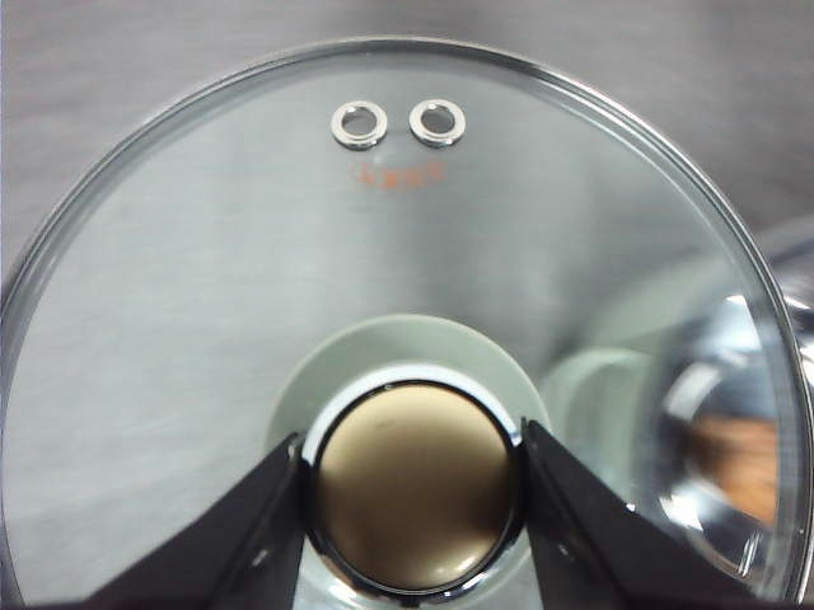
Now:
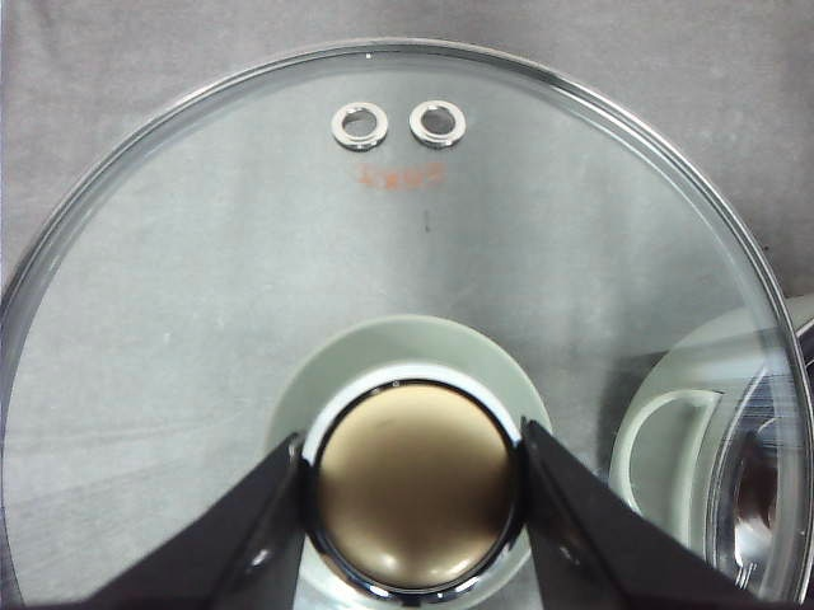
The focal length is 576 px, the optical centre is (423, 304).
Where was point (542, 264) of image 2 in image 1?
[476, 238]
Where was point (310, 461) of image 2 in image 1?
on the gripper
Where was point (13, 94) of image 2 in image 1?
out of view
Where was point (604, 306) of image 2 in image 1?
[541, 275]
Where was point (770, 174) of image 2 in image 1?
[695, 130]
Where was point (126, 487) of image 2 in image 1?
[68, 496]
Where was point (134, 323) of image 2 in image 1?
[63, 330]
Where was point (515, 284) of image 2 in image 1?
[451, 259]
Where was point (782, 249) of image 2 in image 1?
hidden
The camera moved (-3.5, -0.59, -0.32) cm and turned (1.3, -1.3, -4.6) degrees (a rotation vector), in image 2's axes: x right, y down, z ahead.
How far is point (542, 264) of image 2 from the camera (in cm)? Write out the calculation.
In image 1: (476, 238)
Lens distortion: small
Corrected for the turn = (476, 238) rotated by (-1.3, 1.3, 4.6) degrees = (494, 256)
Shift in x = 494 − 542 = -48 px
Pixels from centre = 494 − 423 = 71 px
Depth = (focal length × move right − pixels from centre × move ahead) ÷ shift = (576 × (-3.5) − 71 × (-0.32)) ÷ (-48) = (-2016 − (-22.72)) ÷ (-48) = -1993.28 ÷ (-48) = 41.5 cm
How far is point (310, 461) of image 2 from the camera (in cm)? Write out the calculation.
In image 1: it moves with the camera, so can't triangulate
Depth ≈ 10.8 cm
